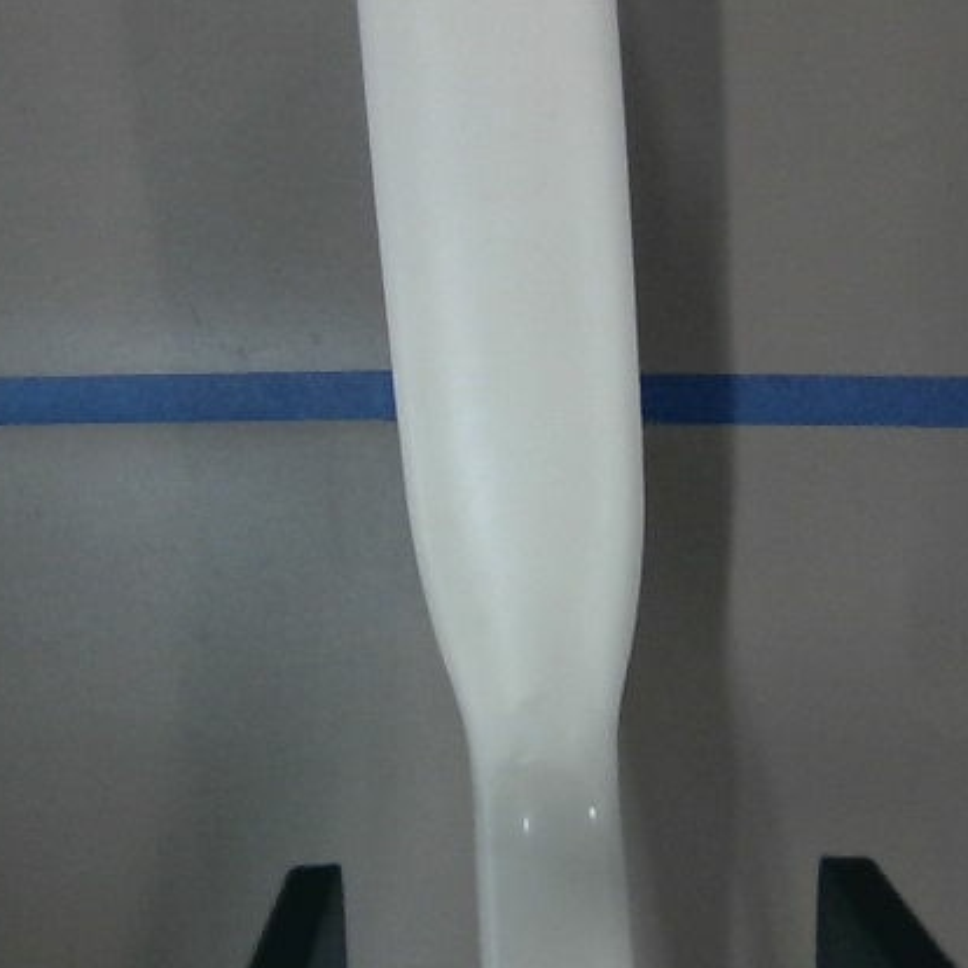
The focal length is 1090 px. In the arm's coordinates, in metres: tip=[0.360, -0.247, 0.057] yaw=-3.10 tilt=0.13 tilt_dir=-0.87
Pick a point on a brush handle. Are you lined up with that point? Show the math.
Brush handle: at (487, 52)
Where the gripper would land: (577, 855)
Offset right in the image ≈ -0.010 m
Offset up in the image ≈ 0.128 m
Image right, in the arm's axes = (cos(yaw), sin(yaw)) = (cos(-3.10), sin(-3.10)) = (-0.999, -0.042)
Image up, in the arm's axes = (-sin(yaw), cos(yaw)) = (0.042, -0.999)
Move = offset right × image right + offset up × image up = -0.010 × (-0.999, -0.042) + 0.128 × (0.042, -0.999) = (0.015, -0.127) m
Goal = tip + move = (0.360, -0.247) + (0.015, -0.127) = (0.375, -0.374) m
Distance to move = √(0.015² + (-0.127)²) = 0.128 m
Lined up (within 0.02 m)? 0.128 ≥ 0.02, so no
